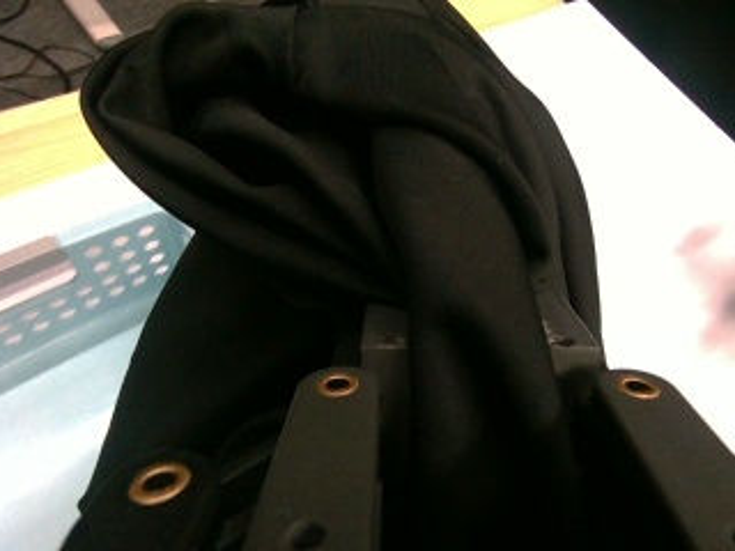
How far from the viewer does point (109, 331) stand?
0.350 meters

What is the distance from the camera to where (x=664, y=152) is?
54.6 centimetres

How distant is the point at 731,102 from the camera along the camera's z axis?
918 mm

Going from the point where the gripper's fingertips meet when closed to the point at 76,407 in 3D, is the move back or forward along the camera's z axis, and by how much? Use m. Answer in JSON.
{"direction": "forward", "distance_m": 0.218}

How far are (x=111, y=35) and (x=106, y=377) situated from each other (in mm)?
1286

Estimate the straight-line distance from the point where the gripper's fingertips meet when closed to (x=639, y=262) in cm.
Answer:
43.8

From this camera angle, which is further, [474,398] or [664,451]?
[474,398]

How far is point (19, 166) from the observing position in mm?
408

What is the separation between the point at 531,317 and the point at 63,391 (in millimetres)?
339

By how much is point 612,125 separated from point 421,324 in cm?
57.3

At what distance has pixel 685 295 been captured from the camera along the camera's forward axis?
463 mm

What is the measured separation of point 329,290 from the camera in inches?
4.03

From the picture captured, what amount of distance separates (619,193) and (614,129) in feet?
0.308

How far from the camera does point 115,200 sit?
1.328 feet

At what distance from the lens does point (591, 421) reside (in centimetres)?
7.1

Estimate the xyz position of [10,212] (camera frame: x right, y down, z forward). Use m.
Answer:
(-0.260, -0.046, 0.388)

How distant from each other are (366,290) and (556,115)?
1.728 feet

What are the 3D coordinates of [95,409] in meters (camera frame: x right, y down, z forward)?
(-0.171, 0.085, 0.331)

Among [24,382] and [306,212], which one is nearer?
[306,212]

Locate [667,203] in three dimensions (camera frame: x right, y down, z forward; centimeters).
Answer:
(32.5, -7.9, 51.2)

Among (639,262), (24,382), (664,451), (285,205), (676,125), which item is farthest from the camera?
(676,125)

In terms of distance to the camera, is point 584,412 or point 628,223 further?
point 628,223

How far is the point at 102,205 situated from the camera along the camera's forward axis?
40.2cm

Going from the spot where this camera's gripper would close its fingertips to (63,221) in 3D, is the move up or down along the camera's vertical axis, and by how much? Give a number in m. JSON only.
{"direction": "up", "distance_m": 0.048}

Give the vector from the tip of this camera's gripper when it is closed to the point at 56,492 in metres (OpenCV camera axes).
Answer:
(-0.203, 0.121, 0.198)

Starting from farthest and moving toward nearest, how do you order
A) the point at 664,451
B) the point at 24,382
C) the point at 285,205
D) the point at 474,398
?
the point at 24,382 > the point at 285,205 > the point at 474,398 > the point at 664,451

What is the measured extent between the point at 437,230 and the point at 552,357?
0.095 ft
